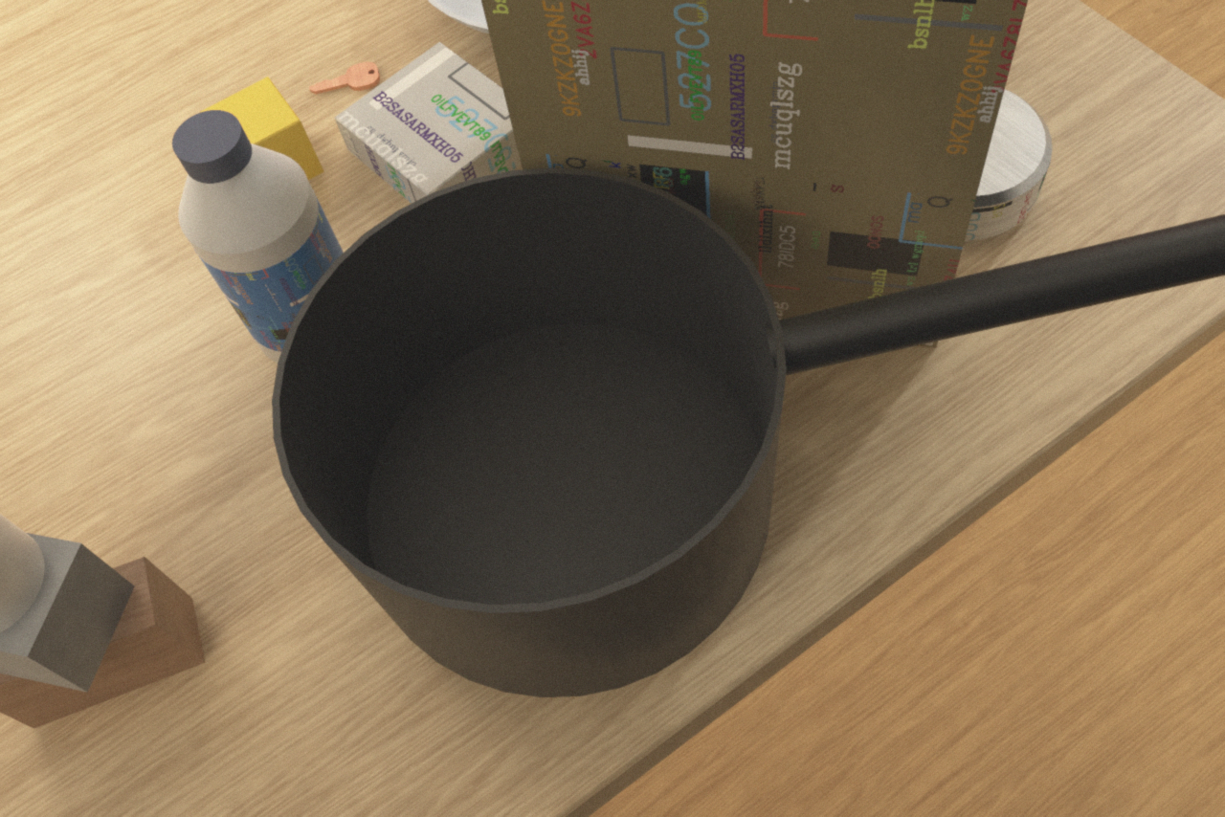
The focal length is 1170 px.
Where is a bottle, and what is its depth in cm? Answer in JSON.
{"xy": [252, 224], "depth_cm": 51.4}
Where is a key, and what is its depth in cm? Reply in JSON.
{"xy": [352, 78], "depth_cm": 69.8}
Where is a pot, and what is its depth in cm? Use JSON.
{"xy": [590, 411], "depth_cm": 56.8}
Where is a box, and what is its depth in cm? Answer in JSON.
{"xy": [432, 126], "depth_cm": 63.9}
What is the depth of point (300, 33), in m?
0.727
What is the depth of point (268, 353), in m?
0.599
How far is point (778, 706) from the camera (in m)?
1.246
